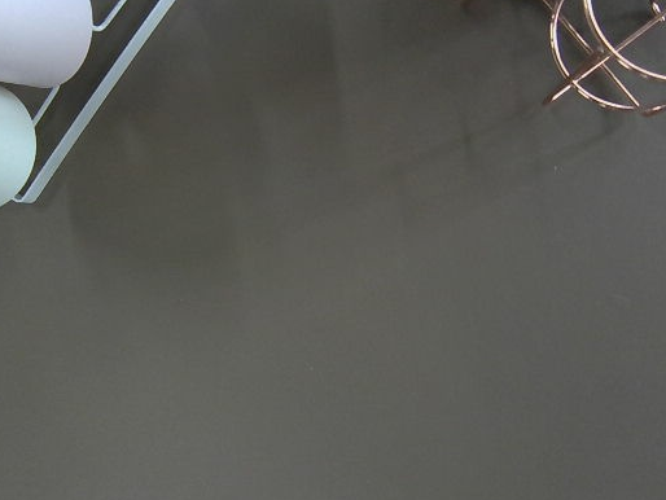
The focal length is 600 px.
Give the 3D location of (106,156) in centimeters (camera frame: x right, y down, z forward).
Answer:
(-15.3, -6.4, 40.3)

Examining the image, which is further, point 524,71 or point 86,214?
point 86,214

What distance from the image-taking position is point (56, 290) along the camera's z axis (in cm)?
41.9

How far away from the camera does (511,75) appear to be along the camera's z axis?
1.230 ft

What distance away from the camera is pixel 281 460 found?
422 mm

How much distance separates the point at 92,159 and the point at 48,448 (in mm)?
212

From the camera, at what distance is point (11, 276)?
1.379 feet

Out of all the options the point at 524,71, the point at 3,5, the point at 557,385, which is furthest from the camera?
the point at 557,385

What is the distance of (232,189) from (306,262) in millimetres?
69

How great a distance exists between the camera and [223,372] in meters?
0.417

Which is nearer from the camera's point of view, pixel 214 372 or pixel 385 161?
pixel 385 161

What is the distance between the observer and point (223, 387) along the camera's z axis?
41.9cm

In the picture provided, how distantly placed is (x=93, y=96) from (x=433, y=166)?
0.230 meters

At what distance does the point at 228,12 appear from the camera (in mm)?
383

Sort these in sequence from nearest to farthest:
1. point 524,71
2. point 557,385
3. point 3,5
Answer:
point 3,5
point 524,71
point 557,385

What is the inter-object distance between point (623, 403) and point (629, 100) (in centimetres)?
19.3

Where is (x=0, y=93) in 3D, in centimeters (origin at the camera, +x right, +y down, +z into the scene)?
(-17.2, -8.1, 30.5)

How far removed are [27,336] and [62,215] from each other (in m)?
0.092

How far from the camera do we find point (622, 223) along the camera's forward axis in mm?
382

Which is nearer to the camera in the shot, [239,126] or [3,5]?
[3,5]

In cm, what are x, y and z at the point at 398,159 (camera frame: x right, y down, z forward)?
(4.2, -5.8, 38.8)

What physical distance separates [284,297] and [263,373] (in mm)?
56

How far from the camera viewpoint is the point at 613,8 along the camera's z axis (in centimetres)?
36.4
